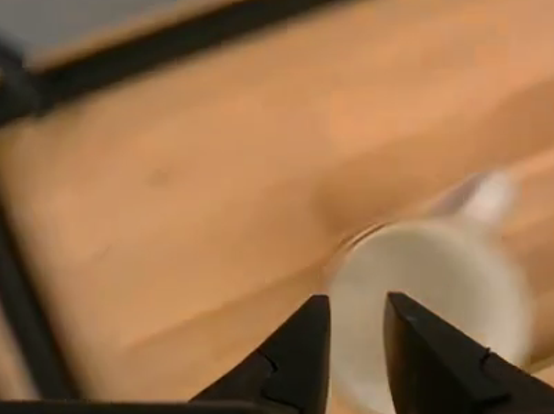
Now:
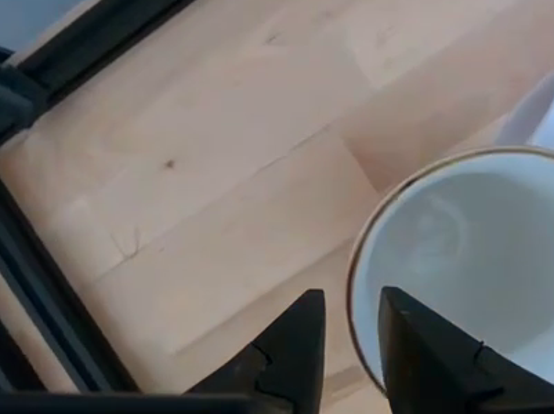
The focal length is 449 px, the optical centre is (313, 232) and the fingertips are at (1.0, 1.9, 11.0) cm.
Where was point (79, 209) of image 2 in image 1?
[61, 202]
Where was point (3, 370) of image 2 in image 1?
out of view
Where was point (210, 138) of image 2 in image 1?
[199, 164]
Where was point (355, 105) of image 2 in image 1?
[323, 165]
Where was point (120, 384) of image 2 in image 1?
[63, 370]
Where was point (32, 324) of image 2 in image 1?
out of view
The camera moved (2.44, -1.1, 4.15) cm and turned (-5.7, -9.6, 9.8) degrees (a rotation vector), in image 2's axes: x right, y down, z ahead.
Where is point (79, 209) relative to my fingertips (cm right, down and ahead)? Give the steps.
In image 1: (61, 202)
Lens distortion: small
With the camera's turn undone = (61, 202) rotated by (5.7, 9.6, -9.8) degrees = (146, 195)
Disparity in x = 146 - 79 = 67 px
Pixels from centre = 146 - 313 = -167 px
Depth = (focal length * move right - pixels from centre * move ahead) / disparity = (449 * 2.44 - (-167) * 4.15) / 67 = (1095.56 - (-693.05)) / 67 = 1788.61 / 67 = 26.7 cm
Right of the camera ~ -14.1 cm
Down from the camera ~ -1.4 cm
Offset = (right, down, depth) - fingertips = (-14.1, -1.4, 26.7) - (1.0, 1.9, 11.0) = (-15.1, -3.3, 15.7) cm
Between the fingers? no
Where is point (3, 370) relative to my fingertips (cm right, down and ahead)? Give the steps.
In image 1: out of view, so can't triangulate
Estimated depth ~ 26.5 cm
Right of the camera ~ -18.6 cm
Down from the camera ~ 8.3 cm
Offset = (right, down, depth) - fingertips = (-18.6, 8.3, 26.5) - (1.0, 1.9, 11.0) = (-19.6, 6.4, 15.5) cm
Between the fingers? no
